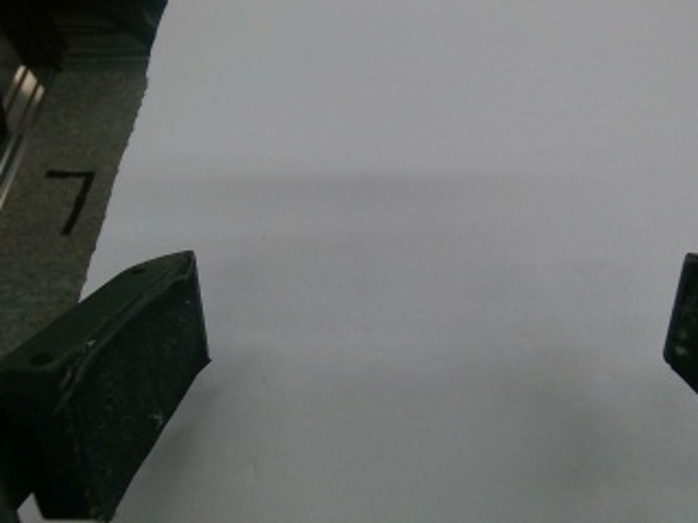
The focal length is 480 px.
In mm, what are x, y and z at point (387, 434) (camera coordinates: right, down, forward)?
(10, 46, 125)

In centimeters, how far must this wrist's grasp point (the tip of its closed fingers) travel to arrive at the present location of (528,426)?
5.2

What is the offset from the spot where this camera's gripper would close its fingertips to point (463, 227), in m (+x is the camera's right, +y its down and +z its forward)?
(0.021, -0.014, 0.050)

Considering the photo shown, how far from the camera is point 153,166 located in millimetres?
185

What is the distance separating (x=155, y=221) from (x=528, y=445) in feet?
0.455

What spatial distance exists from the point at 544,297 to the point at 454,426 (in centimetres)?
5.0

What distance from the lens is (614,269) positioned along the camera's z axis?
0.147 metres

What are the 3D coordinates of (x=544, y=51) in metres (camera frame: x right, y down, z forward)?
(0.089, -0.096, 0.208)

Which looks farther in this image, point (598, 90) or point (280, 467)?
point (598, 90)

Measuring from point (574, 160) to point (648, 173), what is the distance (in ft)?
0.089

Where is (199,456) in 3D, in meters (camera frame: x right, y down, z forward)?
(-0.038, 0.050, 0.125)

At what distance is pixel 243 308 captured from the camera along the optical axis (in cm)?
14.8

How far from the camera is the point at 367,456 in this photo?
0.122 meters

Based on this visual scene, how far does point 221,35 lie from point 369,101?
8.3cm

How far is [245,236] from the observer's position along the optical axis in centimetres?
16.4

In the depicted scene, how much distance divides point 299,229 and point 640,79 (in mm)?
162

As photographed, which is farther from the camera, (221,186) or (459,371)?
(221,186)

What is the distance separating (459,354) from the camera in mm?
135

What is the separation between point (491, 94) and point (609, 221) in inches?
2.94

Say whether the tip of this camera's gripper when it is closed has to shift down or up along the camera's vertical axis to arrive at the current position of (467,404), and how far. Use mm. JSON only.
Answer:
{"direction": "down", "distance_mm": 37}

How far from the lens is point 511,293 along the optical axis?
0.476 ft

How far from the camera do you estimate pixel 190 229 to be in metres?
0.167

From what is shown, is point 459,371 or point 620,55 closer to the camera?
point 459,371

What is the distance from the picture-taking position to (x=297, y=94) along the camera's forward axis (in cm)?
20.2

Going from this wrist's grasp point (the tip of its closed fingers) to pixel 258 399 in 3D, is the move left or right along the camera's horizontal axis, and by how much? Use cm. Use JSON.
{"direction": "left", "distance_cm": 4.3}
